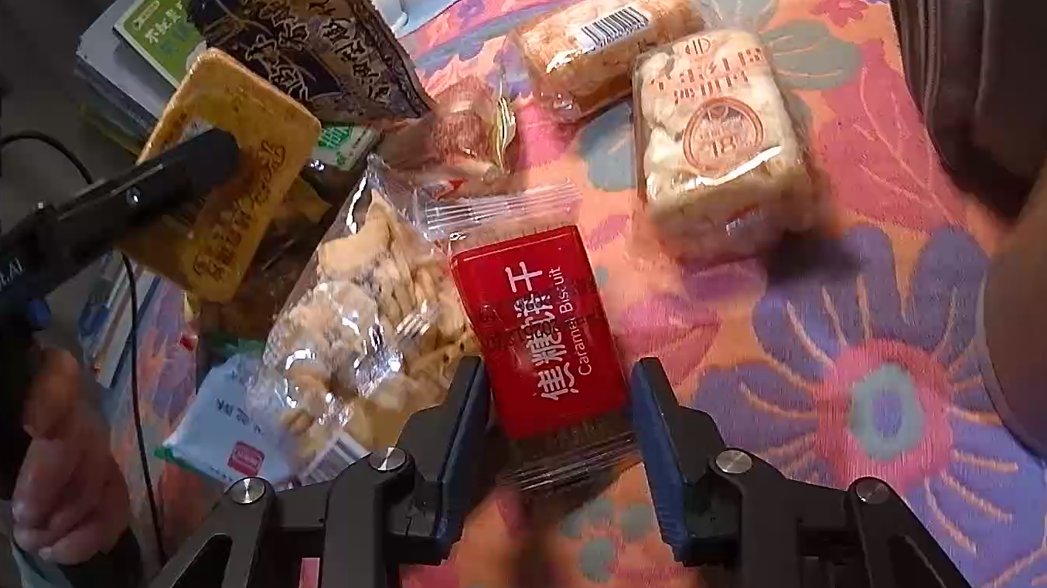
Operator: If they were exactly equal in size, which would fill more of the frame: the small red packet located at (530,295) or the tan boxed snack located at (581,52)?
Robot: the small red packet
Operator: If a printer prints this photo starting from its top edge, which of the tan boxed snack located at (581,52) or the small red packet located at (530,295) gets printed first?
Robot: the tan boxed snack
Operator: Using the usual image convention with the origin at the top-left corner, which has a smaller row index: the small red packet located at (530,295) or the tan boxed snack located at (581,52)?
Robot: the tan boxed snack
